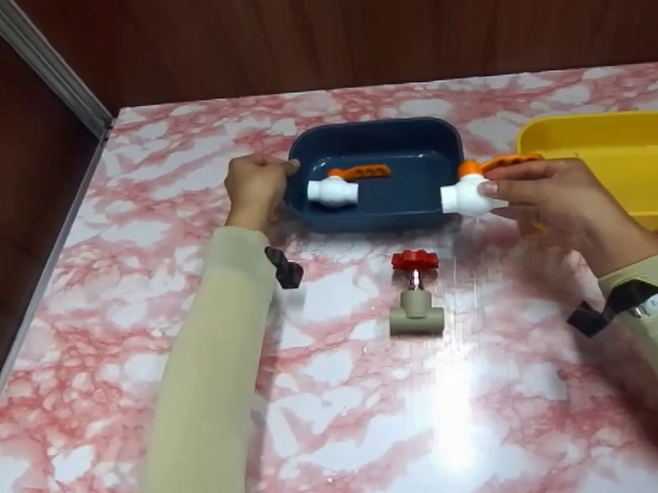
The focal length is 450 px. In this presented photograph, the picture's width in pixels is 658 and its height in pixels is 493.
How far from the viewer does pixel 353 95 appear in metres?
0.771

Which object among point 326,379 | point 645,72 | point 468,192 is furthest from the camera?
point 645,72

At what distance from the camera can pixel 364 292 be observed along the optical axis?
1.945 ft

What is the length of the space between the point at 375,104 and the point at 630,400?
55.2cm

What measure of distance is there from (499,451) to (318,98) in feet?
1.967

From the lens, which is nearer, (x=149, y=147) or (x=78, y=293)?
(x=78, y=293)

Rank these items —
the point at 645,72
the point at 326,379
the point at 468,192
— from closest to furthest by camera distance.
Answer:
1. the point at 468,192
2. the point at 326,379
3. the point at 645,72

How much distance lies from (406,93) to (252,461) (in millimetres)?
592

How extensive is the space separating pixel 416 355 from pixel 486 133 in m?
0.364

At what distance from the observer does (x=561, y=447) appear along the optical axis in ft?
1.529

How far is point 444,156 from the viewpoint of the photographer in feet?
2.135

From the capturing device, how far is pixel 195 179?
75.0cm

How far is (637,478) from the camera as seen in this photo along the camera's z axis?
44.0 centimetres

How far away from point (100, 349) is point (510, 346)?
0.530 m

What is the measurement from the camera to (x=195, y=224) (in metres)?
0.705

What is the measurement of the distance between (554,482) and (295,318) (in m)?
0.341

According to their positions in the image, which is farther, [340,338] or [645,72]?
[645,72]

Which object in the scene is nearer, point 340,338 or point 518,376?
point 518,376

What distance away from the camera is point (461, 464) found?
47.9 centimetres

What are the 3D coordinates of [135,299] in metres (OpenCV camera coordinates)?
(-0.271, 0.073, 0.660)

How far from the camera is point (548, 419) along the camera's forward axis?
1.576ft

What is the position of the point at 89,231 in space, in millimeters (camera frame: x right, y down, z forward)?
(-377, -25, 739)

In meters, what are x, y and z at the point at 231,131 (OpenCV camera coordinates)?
(-0.169, -0.201, 0.786)
